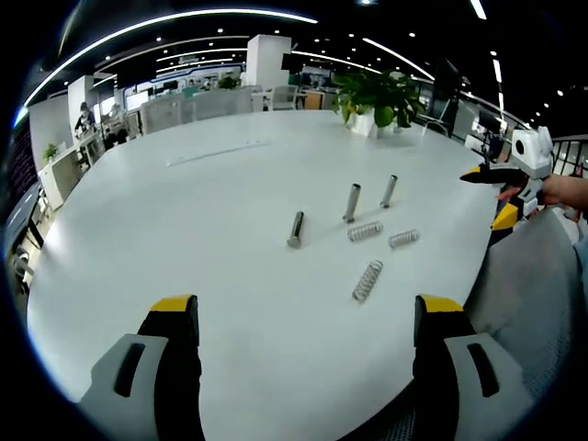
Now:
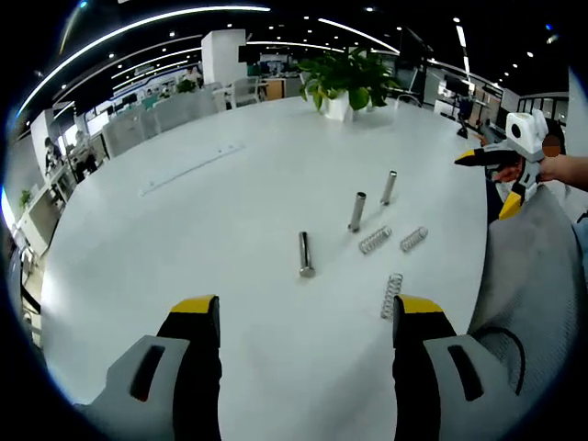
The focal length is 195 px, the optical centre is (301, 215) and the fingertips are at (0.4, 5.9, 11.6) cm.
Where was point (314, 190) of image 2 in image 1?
[322, 185]
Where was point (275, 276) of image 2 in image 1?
[266, 242]
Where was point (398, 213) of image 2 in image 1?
[394, 215]
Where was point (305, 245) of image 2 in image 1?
[299, 222]
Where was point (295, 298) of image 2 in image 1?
[278, 263]
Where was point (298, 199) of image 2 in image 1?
[305, 190]
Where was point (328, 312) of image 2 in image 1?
[304, 280]
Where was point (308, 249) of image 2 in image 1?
[301, 226]
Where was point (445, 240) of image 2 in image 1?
[438, 245]
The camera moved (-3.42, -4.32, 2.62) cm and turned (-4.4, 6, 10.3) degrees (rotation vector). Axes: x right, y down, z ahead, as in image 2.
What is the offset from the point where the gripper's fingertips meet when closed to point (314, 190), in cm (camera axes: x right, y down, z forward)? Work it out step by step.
Same point in image 1: (322, 185)
Lens distortion: small
Corrected for the turn = (322, 185) rotated by (4.4, -6, -10.3) degrees = (295, 168)
Parallax in y = 168 − 190 = -22 px
Pixels from centre = 168 − 215 = -47 px
Depth = (focal length × move down − pixels from centre × move ahead) / parallax = (195 × (-4.32) − (-47) × 2.62) / (-22) = (-842.4 − (-123.14)) / (-22) = -719.26 / (-22) = 32.7 cm
Right of the camera ≈ 2.3 cm
Down from the camera ≈ -4.1 cm
Offset = (right, down, depth) − fingertips = (2.3, -4.1, 32.7) − (0.4, 5.9, 11.6) = (1.9, -10.0, 21.1) cm
Between the fingers? no
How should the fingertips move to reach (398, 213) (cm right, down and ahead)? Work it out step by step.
Same point in image 1: (394, 215)
Lens distortion: small
Corrected for the turn = (394, 215) rotated by (4.4, -6, -10.3) degrees = (368, 186)
Parallax in x = 368 − 398 = -30 px
Pixels from centre = 368 − 301 = 67 px
Depth = (focal length × move right − pixels from centre × move ahead) / parallax = (195 × (-3.42) − 67 × 2.62) / (-30) = (-666.9 − 175.54) / (-30) = -842.44 / (-30) = 28.1 cm
Right of the camera ≈ 15.3 cm
Down from the camera ≈ -0.2 cm
Offset = (right, down, depth) − fingertips = (15.3, -0.2, 28.1) − (0.4, 5.9, 11.6) = (14.9, -6.1, 16.5) cm
Between the fingers? no
